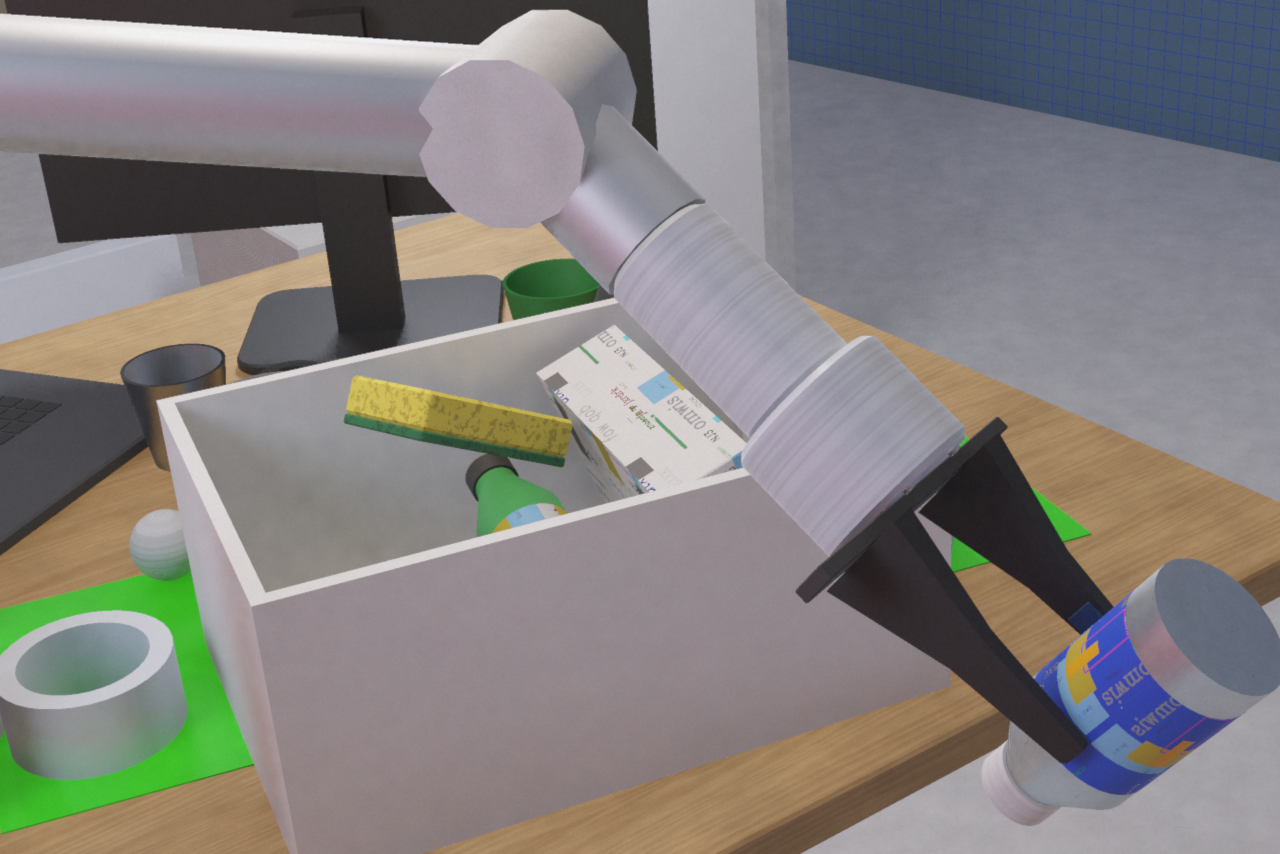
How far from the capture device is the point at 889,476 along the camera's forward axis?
63.1 cm

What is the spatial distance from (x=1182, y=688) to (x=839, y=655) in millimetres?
444

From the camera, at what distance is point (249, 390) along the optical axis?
3.628ft

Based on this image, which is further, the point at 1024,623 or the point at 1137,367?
the point at 1137,367

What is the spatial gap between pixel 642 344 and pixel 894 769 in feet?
1.085

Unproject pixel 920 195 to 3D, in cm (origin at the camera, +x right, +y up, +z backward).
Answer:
(67.6, 55.8, -450.0)

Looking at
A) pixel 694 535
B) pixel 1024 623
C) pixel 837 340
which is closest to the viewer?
pixel 837 340

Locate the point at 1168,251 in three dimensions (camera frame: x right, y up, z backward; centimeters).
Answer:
(115.2, 38.2, -407.0)

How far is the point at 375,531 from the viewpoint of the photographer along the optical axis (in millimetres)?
1176

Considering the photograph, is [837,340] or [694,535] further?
[694,535]

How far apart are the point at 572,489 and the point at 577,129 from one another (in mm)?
583

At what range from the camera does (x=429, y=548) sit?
1.196 meters

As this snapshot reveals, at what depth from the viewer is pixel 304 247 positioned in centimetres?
274.5

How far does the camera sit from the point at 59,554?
4.236ft

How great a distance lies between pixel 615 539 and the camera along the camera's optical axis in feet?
3.094

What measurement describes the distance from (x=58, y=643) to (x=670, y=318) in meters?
0.593

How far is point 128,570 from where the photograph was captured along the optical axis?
1.264m
